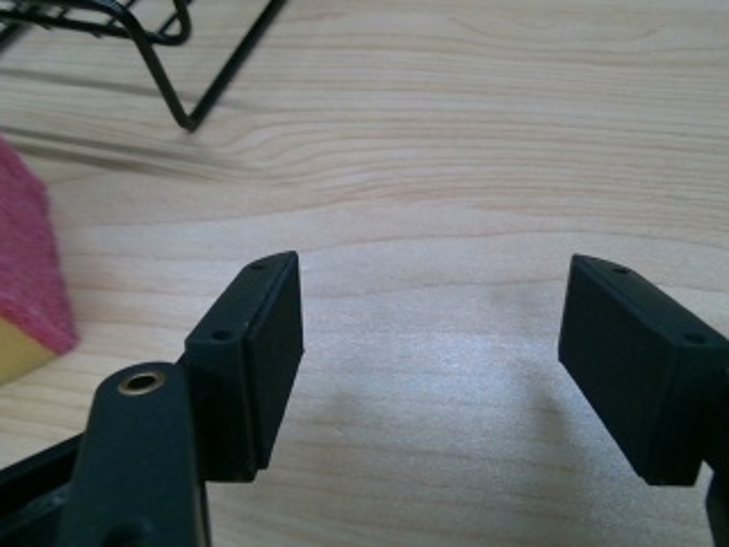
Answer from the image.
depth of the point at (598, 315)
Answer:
Around 3.3 inches
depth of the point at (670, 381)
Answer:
Around 2.6 inches
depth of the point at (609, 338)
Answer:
Around 3.2 inches
